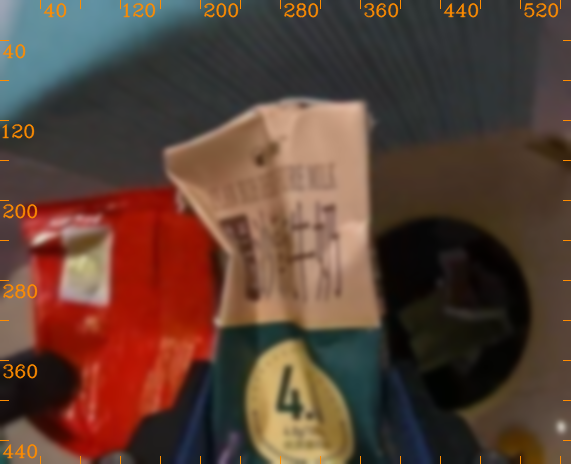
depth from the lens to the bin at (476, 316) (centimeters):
53.8
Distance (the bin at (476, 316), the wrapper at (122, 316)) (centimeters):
49.3
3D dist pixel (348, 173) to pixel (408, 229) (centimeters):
44.2
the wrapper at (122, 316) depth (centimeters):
14.7
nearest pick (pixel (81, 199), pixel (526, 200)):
pixel (81, 199)
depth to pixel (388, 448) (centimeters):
8.9
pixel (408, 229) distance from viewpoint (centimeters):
51.9
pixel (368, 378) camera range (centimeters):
9.2
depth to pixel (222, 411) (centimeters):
9.5
